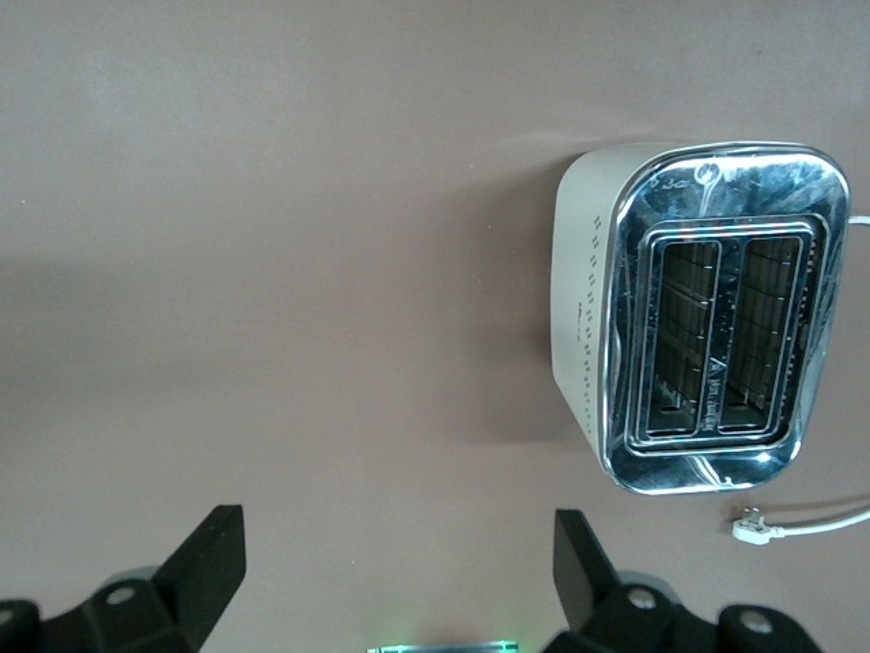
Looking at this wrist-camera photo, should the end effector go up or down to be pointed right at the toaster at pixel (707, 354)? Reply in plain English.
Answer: The gripper should go up.
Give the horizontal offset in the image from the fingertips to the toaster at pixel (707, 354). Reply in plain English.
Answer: That's 7.7 inches to the right.
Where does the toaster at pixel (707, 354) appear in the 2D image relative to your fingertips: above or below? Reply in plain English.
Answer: In the 2D image, the toaster at pixel (707, 354) is above the fingertips.
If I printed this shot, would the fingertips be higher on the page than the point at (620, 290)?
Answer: No.
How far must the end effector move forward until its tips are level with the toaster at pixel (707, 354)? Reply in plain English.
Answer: 7.6 inches along the approach axis.
